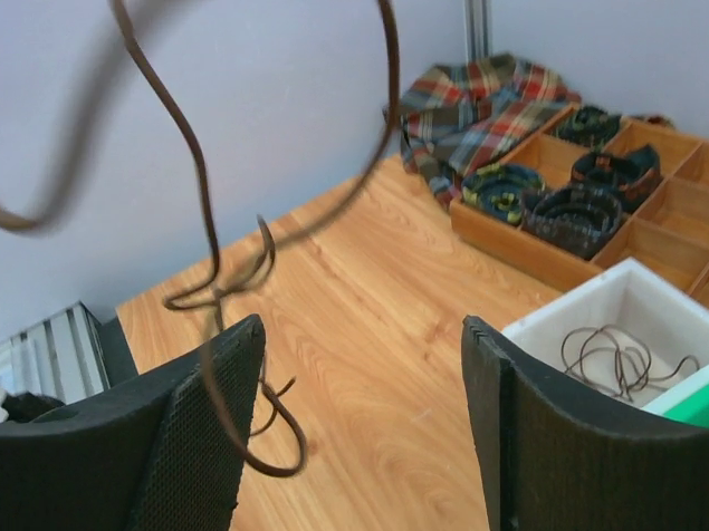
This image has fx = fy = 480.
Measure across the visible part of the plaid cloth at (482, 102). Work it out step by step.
Physical size: about 25.7 cm
Edge pixels: (404, 165), (531, 63)
Size in pixels = sqrt((531 - 404)^2 + (165 - 63)^2) = 163 px
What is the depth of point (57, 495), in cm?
5.6
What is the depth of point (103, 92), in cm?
54.7
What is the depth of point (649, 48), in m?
0.593
